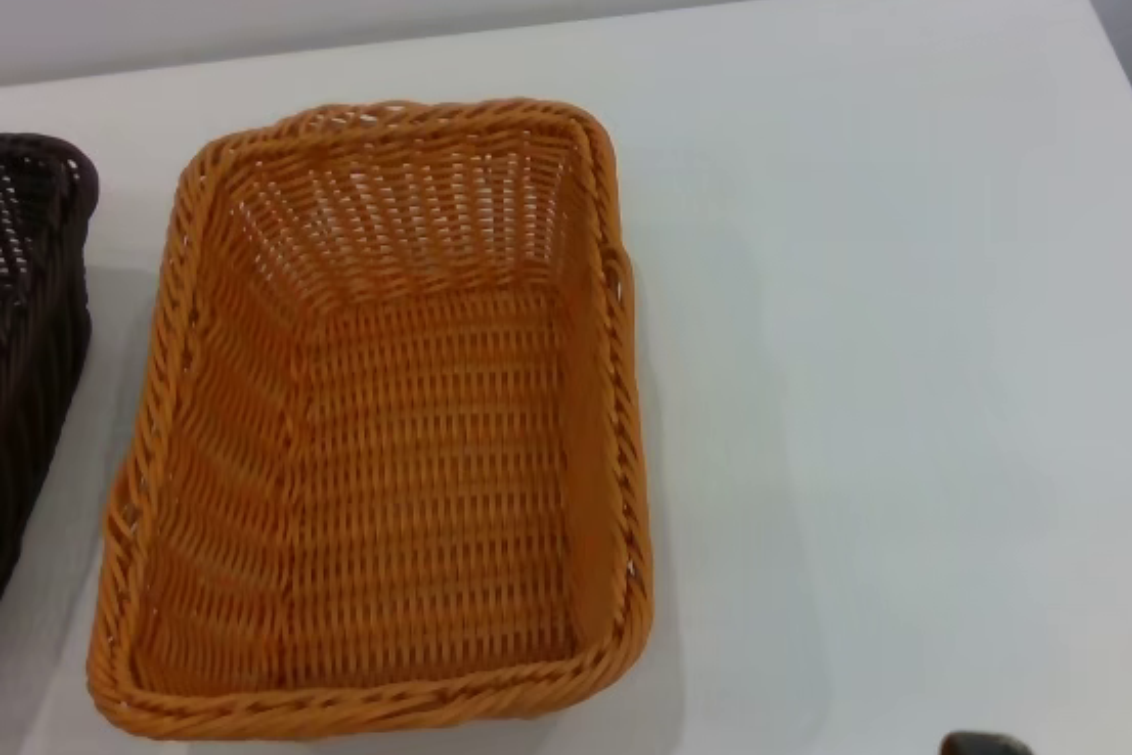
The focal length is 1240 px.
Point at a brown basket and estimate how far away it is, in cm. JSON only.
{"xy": [392, 449], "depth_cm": 56.4}
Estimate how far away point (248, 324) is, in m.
0.570
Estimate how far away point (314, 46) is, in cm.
77.2
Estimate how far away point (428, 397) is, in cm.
58.0
